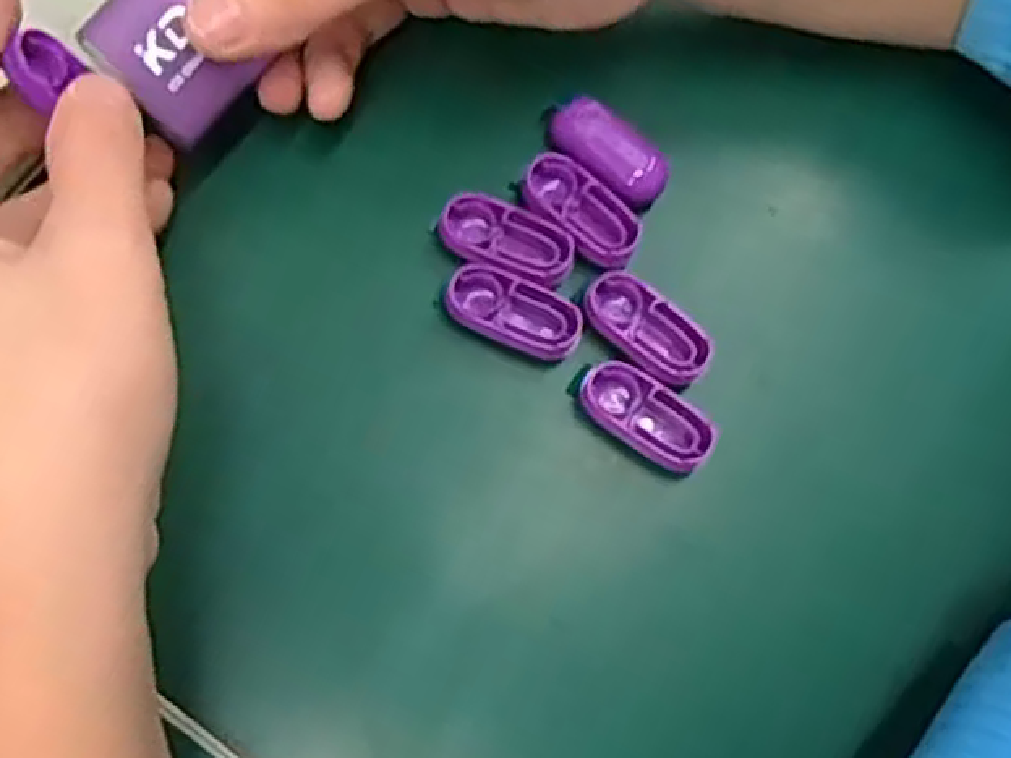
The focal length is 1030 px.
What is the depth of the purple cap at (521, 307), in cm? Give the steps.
Edge pixels: (446, 282), (579, 342)
Actual span ≈ 3.5 cm
Span in the image = √((579 − 446)² + (342 − 282)²) = 146 px
Distance from the camera = focal length × actual span ÷ span in the image = 1030 × 3.5 ÷ 146 = 24.7 cm
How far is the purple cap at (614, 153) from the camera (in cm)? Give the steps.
Edge pixels: (553, 108), (664, 189)
Actual span ≈ 3.5 cm
Span in the image = √((664 − 553)² + (189 − 108)²) = 137 px
Distance from the camera = focal length × actual span ÷ span in the image = 1030 × 3.5 ÷ 137 = 26.3 cm
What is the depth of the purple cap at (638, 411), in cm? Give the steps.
Edge pixels: (582, 374), (708, 458)
Actual span ≈ 3.6 cm
Span in the image = √((708 − 582)² + (458 − 374)²) = 151 px
Distance from the camera = focal length × actual span ÷ span in the image = 1030 × 3.6 ÷ 151 = 24.6 cm
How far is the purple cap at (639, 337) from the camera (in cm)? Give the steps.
Edge pixels: (590, 283), (704, 373)
Actual span ≈ 3.6 cm
Span in the image = √((704 − 590)² + (373 − 283)²) = 145 px
Distance from the camera = focal length × actual span ÷ span in the image = 1030 × 3.6 ÷ 145 = 25.6 cm
